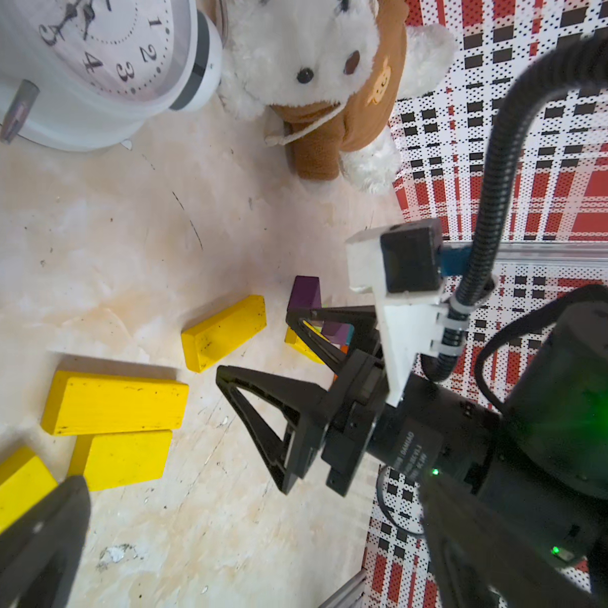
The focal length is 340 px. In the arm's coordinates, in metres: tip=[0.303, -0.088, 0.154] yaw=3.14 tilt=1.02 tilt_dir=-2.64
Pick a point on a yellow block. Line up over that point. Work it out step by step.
Yellow block: pixel (224, 332)
Where the gripper would land: (31, 398)
Gap right in the picture ≈ 0.132 m
Gap up in the picture ≈ 0.018 m
Picture right, in the arm's axes = (cos(yaw), sin(yaw)) = (cos(3.14), sin(3.14)) = (-1.000, 0.002)
Picture up, in the arm's axes = (-sin(yaw), cos(yaw)) = (-0.002, -1.000)
Move = gap right · picture right + gap up · picture up = 0.132 · (-1.000, 0.002) + 0.018 · (-0.002, -1.000) = (-0.132, -0.018) m
Target = tip + move = (0.303, -0.088) + (-0.132, -0.018) = (0.171, -0.106) m
Length of the move = √((-0.132)² + (-0.018)²) = 0.133 m
Lined up before moving (within 0.02 m)? 0.133 ≥ 0.02, so no
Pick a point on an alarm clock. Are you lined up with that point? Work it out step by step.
Alarm clock: pixel (68, 68)
Where the gripper would land: (31, 398)
Gap right in the picture ≈ -0.007 m, ignoring height (the point only appears right of the landing spot because of the viewpoint)
Gap up in the picture ≈ 0.130 m
Picture right, in the arm's axes = (cos(yaw), sin(yaw)) = (cos(3.14), sin(3.14)) = (-1.000, 0.002)
Picture up, in the arm's axes = (-sin(yaw), cos(yaw)) = (-0.002, -1.000)
Move = gap right · picture right + gap up · picture up = -0.007 · (-1.000, 0.002) + 0.130 · (-0.002, -1.000) = (0.007, -0.130) m
Target = tip + move = (0.303, -0.088) + (0.007, -0.130) = (0.310, -0.218) m
Length of the move = √(0.007² + (-0.130)²) = 0.130 m
Lined up (within 0.02 m)? 0.130 ≥ 0.02, so no
